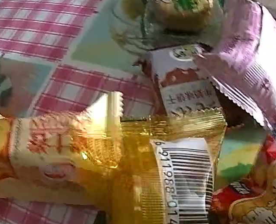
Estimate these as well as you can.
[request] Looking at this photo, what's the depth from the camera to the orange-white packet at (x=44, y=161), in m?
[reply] Around 0.124 m.
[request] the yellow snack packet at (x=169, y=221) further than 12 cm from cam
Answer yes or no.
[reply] no
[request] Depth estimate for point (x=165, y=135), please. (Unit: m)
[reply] Estimated at 0.105 m.
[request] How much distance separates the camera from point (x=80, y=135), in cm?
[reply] 12.8 cm, roughly.
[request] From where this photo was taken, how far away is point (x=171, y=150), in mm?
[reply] Estimated at 98 mm.
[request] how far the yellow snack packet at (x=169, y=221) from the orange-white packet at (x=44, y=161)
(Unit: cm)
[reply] The distance is about 7.1 cm.
